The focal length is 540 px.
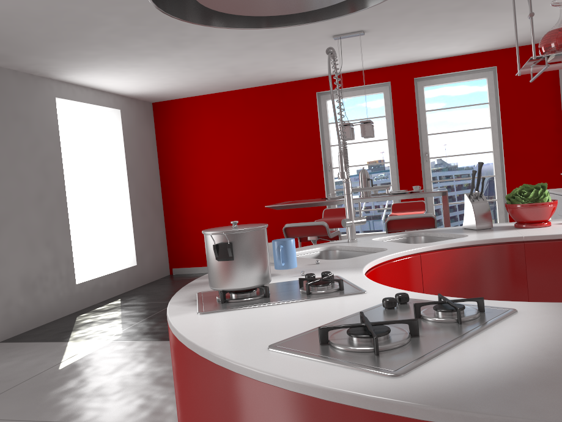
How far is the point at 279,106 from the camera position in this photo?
24.8 ft

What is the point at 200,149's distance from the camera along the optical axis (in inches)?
312

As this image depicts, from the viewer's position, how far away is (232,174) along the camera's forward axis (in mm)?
7830

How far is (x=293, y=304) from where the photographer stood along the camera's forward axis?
141 cm

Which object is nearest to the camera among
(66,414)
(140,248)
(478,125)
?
(66,414)

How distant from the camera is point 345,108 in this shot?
24.4 feet

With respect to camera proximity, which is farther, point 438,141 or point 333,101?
point 438,141

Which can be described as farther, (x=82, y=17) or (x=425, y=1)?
(x=425, y=1)

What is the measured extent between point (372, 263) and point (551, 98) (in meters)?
5.73

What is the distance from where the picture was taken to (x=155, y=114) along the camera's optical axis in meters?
8.10

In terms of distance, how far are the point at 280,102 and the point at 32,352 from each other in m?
4.56

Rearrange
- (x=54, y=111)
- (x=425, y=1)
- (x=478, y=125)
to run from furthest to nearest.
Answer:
(x=478, y=125)
(x=54, y=111)
(x=425, y=1)

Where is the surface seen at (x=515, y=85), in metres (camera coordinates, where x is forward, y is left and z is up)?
(6.74, -2.90, 1.55)

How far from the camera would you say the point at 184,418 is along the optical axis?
50.5 inches

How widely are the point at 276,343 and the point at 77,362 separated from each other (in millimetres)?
3535

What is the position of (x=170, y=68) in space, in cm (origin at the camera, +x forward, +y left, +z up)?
(604, 124, 159)

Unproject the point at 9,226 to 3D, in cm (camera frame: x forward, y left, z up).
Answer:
(519, 262, -15)

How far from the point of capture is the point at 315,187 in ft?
24.6

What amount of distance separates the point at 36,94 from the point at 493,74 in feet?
17.9

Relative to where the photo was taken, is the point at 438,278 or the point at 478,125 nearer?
the point at 438,278

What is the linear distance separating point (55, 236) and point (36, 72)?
173cm

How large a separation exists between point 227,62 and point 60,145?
2.08 metres

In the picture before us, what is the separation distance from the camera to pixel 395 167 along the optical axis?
731 cm
